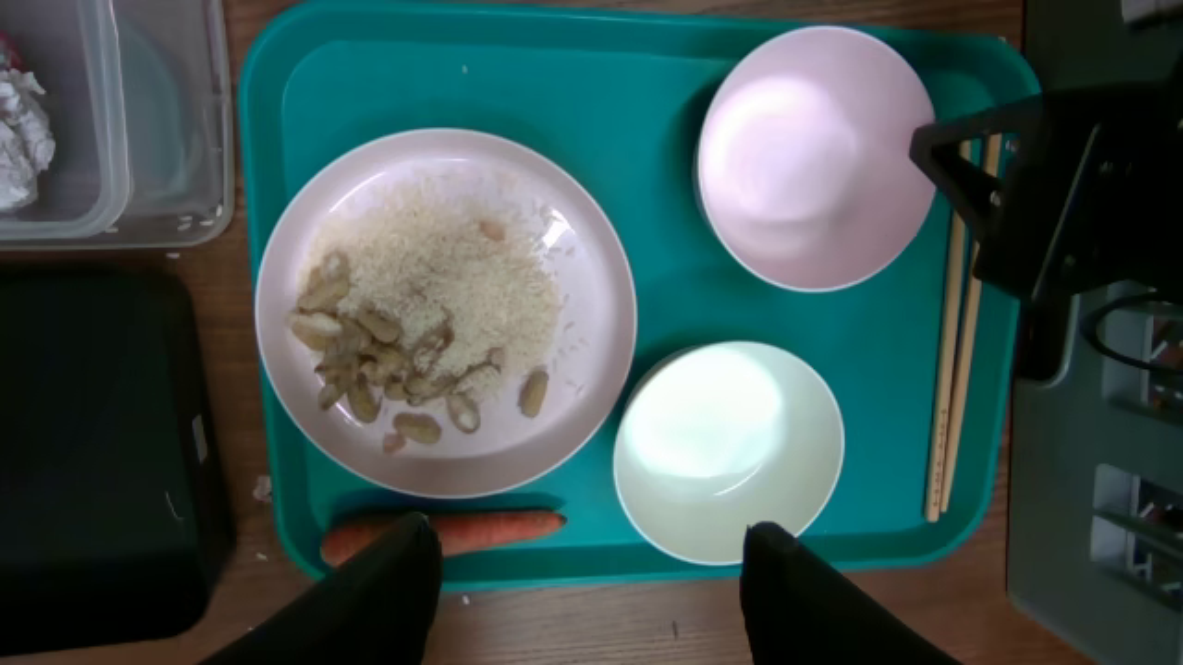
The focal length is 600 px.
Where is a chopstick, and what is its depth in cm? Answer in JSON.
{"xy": [951, 471], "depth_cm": 36.6}
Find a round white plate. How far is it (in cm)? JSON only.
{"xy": [474, 464], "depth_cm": 32.5}
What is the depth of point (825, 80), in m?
0.299
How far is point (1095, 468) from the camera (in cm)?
32.3
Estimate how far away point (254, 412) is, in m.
0.318
